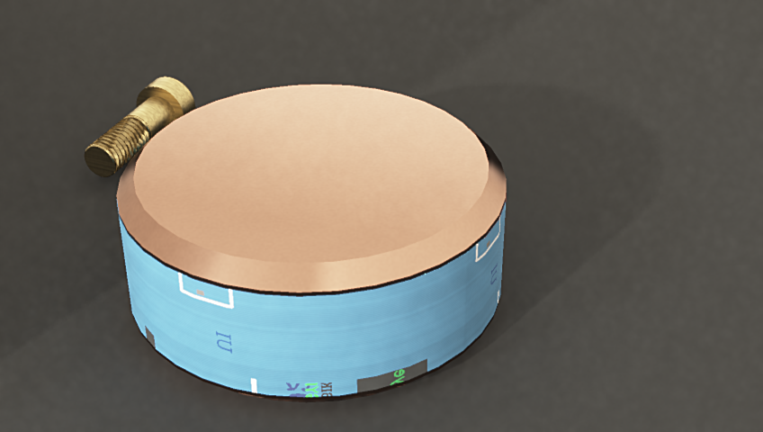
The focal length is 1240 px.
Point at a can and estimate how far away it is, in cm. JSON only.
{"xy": [313, 241], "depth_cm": 24.4}
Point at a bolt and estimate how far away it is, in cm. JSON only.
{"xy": [139, 125], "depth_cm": 33.6}
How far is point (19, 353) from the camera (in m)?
0.271
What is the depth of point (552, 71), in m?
0.389
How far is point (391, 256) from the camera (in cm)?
24.1
